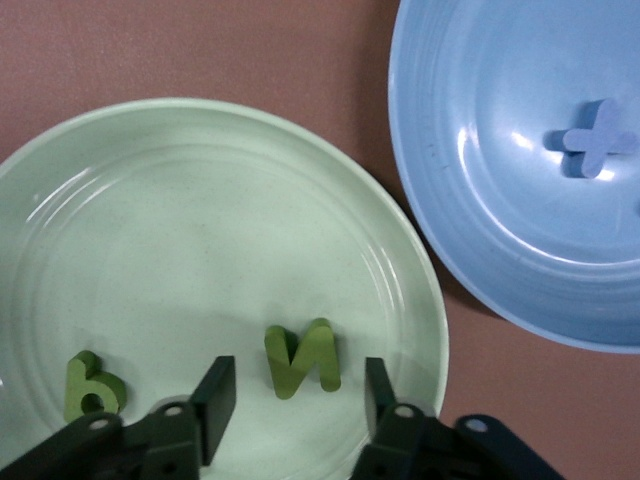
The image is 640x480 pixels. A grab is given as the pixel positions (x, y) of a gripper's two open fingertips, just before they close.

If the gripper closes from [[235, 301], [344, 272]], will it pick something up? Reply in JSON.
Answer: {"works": false, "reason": "misses"}

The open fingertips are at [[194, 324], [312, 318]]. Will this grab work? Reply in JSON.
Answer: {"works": false, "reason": "finger_hits_object"}

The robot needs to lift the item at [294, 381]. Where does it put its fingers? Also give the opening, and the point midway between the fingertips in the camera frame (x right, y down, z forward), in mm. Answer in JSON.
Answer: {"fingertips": [[247, 364], [361, 346]], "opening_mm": 51, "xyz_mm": [-8, 49, 171]}

